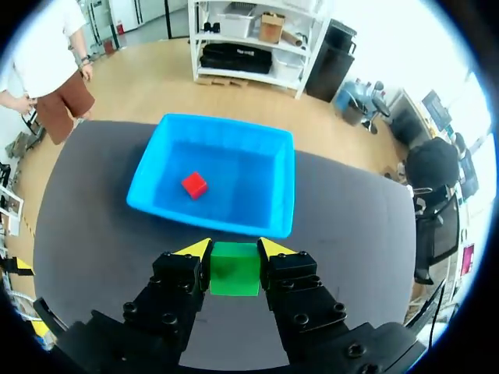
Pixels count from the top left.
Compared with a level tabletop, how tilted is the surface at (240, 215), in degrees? 1°.
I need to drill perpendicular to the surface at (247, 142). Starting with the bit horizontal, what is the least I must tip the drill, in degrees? 4°.
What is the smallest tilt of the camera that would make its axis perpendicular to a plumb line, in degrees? 66°.
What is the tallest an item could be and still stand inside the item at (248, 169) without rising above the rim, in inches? 2.8 inches.
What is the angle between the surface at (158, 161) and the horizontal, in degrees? 90°.
